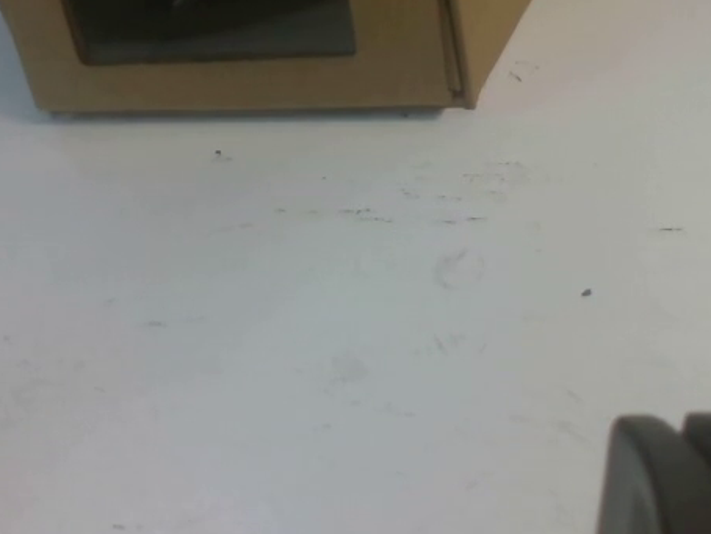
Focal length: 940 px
Along the camera's optical axis, how much farther is pixel (176,168) than pixel (182,343)? (Unit: mm)
about 126 millimetres

Give me the depth of pixel (523,149). (Unit: mm)
about 457 millimetres

Estimate, in the real 3D scene, the distance from pixel (675,47) to pixel (176,168). (Unit: mm)
about 268 millimetres

depth of pixel (433,303)
(Unit: mm)
about 380 millimetres

